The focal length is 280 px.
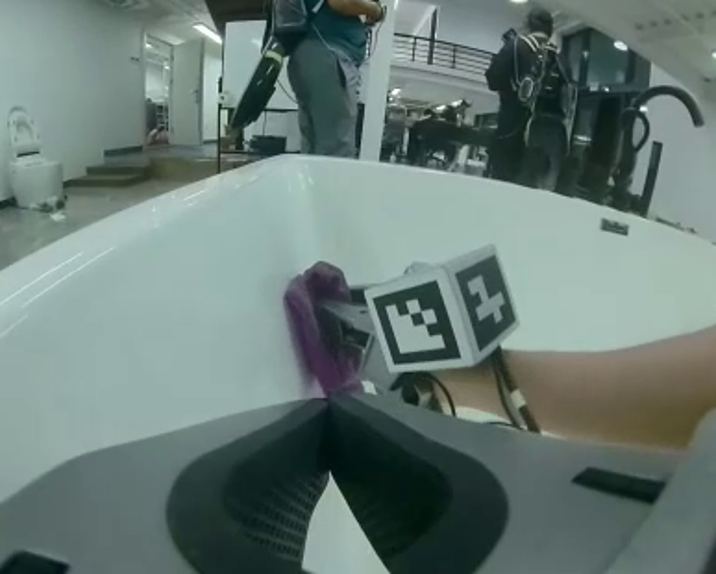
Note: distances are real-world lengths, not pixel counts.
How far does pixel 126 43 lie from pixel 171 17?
878mm

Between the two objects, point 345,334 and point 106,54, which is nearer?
point 345,334

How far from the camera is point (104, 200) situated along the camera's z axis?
68.33 inches

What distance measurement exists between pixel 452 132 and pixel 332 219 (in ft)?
7.829

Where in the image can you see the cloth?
[317,328]

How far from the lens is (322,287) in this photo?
0.317m

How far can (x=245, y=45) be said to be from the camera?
71.00 inches

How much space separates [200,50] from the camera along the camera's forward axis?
3.053 m

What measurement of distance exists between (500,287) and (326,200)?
33.5 centimetres

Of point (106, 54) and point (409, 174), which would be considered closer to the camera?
point (409, 174)

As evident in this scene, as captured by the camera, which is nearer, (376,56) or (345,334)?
(345,334)

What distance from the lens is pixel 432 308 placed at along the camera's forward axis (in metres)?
0.191

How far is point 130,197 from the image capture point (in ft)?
6.254

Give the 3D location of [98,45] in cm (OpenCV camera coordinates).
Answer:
(-300.9, -284.7, 171.1)

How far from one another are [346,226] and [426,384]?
0.986ft

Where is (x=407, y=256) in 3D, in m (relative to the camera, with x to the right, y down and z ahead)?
(0.089, -0.053, 0.490)

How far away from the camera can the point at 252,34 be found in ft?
5.726

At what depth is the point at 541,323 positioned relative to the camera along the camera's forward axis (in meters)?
0.532
